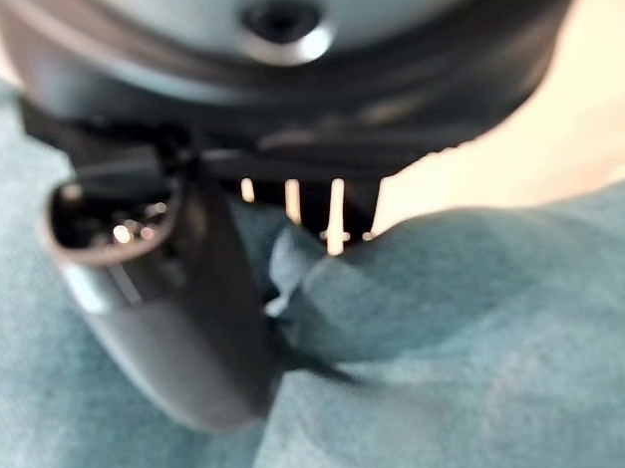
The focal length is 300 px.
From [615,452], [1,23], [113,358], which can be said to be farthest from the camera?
[113,358]

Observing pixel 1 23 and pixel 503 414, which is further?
pixel 503 414

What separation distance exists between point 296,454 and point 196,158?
0.092 metres

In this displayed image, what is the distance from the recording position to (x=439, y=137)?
6.1cm

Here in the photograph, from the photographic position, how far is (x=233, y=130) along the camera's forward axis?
62 millimetres

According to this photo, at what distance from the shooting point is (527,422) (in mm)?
79

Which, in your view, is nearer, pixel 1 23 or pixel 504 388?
pixel 1 23

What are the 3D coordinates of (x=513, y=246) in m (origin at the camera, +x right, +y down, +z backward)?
(0.063, 0.004, -0.095)

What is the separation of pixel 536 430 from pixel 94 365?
0.441 feet

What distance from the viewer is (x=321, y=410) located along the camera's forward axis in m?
0.093

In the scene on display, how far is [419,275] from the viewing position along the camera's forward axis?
9.3 cm

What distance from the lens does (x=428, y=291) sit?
9.2cm

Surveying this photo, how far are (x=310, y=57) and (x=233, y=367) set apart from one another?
0.079 m

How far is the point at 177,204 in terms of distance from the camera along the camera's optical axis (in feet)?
0.220

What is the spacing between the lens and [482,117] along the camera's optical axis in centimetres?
5.8

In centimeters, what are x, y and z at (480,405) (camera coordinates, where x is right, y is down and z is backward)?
(4.7, 4.8, -8.3)

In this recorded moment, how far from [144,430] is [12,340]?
0.181 ft

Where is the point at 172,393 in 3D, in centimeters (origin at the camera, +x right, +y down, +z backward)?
(-3.9, 4.5, -8.3)

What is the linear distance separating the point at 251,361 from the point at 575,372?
92 millimetres

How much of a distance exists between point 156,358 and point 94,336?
4.2cm

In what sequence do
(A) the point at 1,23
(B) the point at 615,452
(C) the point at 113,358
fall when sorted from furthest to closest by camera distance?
(C) the point at 113,358, (B) the point at 615,452, (A) the point at 1,23

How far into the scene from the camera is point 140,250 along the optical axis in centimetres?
6.1

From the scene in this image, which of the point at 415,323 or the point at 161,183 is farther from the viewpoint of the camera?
the point at 415,323
